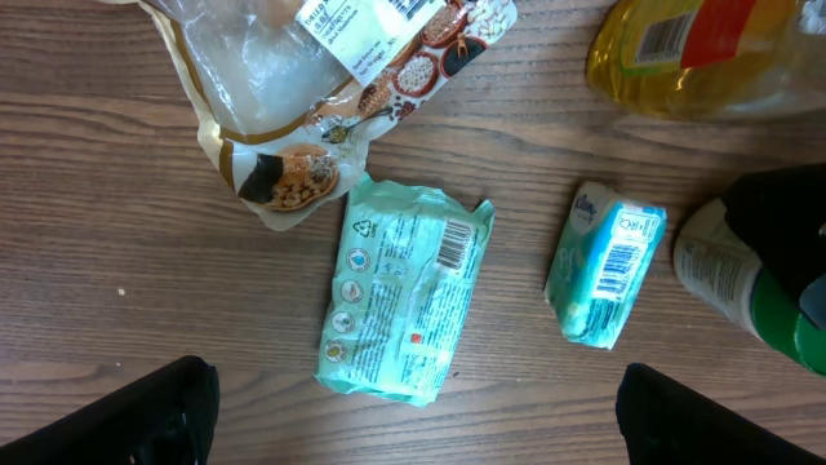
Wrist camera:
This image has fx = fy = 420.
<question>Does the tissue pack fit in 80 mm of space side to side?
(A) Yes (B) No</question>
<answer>A</answer>
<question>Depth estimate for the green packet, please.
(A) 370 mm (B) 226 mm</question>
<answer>B</answer>
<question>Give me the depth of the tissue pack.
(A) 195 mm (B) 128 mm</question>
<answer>A</answer>
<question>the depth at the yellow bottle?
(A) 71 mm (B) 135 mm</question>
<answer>B</answer>
